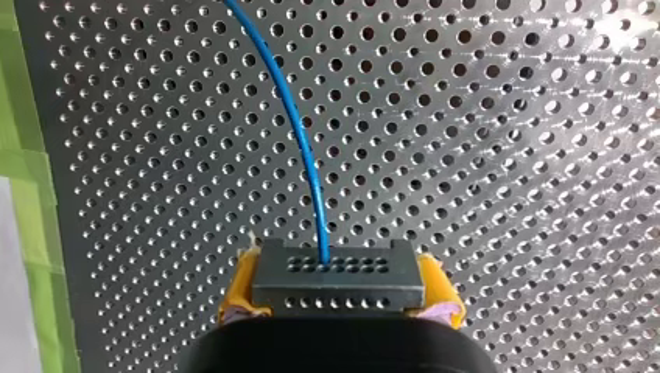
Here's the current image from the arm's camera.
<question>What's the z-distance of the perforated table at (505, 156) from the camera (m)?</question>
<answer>Maybe 0.316 meters.</answer>
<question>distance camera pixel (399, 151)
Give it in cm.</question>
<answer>It's roughly 32.7 centimeters from the lens.</answer>
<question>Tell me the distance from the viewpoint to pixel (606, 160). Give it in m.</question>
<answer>Roughly 0.306 meters from the viewpoint.</answer>
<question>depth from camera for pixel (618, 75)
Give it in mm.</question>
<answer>I'd say 286 millimeters.</answer>
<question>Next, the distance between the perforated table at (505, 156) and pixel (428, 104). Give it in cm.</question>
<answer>I get 6.2 centimeters.</answer>
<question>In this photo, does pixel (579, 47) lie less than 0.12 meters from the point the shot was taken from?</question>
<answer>nope</answer>
